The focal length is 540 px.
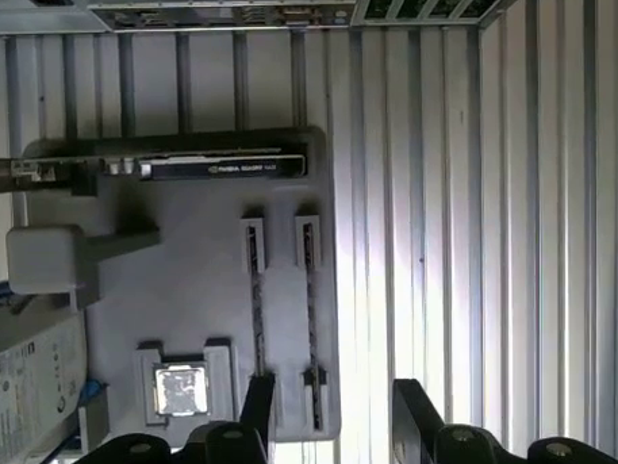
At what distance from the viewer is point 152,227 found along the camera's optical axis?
35.7 cm

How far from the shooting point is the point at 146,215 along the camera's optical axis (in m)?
0.357

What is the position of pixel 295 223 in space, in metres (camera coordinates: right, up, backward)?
(-0.009, 0.005, -0.341)

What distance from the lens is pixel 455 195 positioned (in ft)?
1.206

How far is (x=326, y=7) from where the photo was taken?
31.2 cm

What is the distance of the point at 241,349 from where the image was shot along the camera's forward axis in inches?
14.34

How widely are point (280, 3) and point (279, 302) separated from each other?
7.40 inches

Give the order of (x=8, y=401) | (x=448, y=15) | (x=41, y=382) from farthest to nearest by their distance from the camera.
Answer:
(x=448, y=15), (x=41, y=382), (x=8, y=401)

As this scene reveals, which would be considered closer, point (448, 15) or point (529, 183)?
point (448, 15)

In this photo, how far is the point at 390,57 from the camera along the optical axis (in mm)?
360

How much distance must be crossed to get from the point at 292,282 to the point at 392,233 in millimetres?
76

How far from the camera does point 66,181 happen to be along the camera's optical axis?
32.3cm

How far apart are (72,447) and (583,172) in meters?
0.384

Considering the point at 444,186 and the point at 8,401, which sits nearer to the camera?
the point at 8,401

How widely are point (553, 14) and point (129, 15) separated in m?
0.278

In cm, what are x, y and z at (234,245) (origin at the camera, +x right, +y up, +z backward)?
(-5.0, -0.9, -35.9)

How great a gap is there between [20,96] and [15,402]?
0.205 m

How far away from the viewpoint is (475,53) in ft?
1.184

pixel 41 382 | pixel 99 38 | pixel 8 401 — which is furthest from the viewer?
pixel 99 38

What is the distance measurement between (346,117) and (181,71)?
0.380 feet

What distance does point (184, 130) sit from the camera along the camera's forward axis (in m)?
0.361

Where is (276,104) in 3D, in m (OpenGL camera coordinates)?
(-0.022, 0.086, -0.361)
